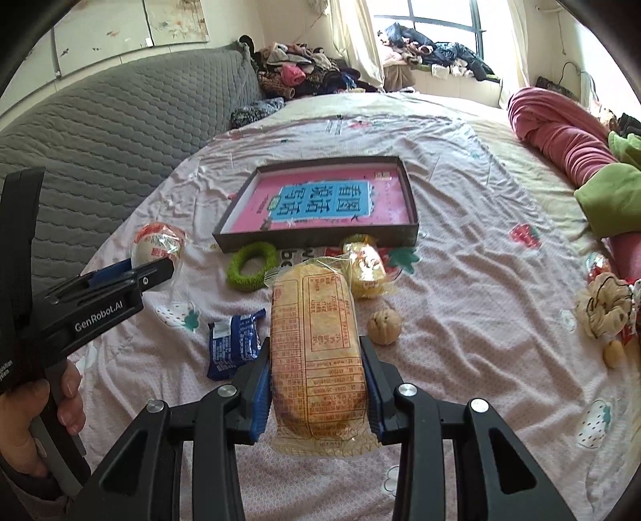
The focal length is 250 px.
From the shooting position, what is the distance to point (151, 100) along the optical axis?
1.957 feet

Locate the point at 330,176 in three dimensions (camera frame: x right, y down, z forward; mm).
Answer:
(24, -209, 464)

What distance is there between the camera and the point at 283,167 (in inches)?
19.38

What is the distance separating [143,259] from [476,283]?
34.7cm

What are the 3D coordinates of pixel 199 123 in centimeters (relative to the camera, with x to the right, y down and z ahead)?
(-55.1, -72.8, 87.2)

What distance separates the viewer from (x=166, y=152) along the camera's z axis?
2.385 feet

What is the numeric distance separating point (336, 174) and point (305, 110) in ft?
2.854

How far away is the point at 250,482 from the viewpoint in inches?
5.90

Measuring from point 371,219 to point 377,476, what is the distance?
329 millimetres

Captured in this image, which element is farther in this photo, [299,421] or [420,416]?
[299,421]

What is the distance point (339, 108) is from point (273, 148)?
621 mm

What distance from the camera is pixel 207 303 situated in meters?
0.301

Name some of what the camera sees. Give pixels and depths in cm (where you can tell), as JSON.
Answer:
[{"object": "rolled pink blanket", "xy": [561, 135]}, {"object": "pink book", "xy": [332, 200], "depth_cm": 40.8}, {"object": "yellow snack", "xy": [367, 268], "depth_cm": 26.3}, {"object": "walnut", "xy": [383, 327], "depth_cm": 21.2}, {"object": "long cake pack", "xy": [319, 344], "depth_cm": 9.9}, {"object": "cream scrunchie", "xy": [605, 306]}]

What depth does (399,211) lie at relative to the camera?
359mm

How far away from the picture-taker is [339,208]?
38.9cm

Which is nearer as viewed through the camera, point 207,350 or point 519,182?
point 207,350

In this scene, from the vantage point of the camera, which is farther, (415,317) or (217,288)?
(217,288)

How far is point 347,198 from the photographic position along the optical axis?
40.5cm
